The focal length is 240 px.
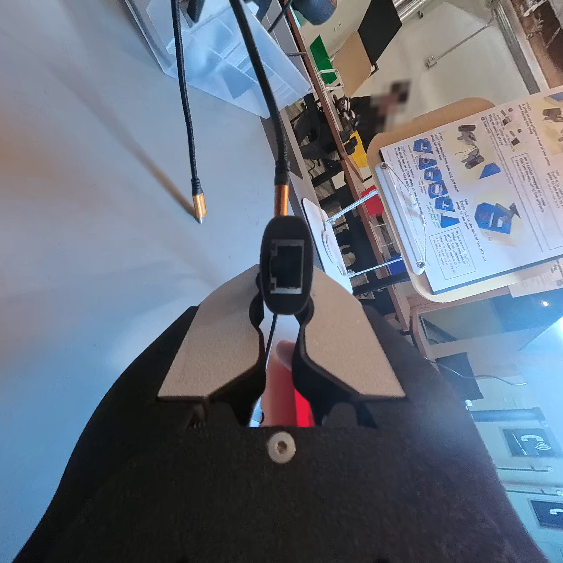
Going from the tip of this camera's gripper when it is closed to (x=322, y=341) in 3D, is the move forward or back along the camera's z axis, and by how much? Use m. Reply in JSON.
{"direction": "back", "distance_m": 0.065}

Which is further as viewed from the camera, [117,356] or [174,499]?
[117,356]

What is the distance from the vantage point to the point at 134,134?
19.1 cm

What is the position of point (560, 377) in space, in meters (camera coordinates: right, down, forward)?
(0.556, 0.191, 0.470)

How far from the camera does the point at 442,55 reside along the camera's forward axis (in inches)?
143.12

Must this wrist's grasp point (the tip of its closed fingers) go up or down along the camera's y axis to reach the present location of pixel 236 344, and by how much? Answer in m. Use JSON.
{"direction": "down", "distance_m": 0.029}

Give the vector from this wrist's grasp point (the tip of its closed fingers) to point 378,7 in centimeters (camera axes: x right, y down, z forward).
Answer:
(60.1, -167.8, 131.1)

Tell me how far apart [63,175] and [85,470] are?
16.0cm

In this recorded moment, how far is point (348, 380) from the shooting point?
67 millimetres

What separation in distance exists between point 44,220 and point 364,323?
6.54 inches

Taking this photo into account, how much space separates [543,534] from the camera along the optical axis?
359.0 cm

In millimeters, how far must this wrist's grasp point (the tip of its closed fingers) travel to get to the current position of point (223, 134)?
261

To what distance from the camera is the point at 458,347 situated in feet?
11.857

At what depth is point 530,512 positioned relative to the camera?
3.639 m

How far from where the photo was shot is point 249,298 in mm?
98

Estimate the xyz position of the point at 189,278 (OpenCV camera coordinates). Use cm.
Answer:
(-7.4, -0.3, 19.0)

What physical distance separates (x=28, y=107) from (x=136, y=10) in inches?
7.53

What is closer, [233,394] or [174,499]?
[174,499]

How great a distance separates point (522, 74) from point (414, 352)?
534.4cm

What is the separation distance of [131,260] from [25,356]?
7.2 centimetres

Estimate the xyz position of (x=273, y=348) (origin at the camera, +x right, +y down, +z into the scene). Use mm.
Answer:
(-9, 71, 252)

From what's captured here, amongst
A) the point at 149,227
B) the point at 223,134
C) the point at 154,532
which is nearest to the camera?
the point at 154,532

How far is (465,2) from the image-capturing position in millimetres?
3469

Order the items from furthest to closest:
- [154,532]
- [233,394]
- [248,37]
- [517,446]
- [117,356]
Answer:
[517,446], [117,356], [248,37], [233,394], [154,532]

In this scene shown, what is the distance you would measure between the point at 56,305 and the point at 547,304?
421.2cm

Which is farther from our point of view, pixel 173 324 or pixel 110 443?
pixel 173 324

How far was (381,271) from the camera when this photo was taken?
156.3cm
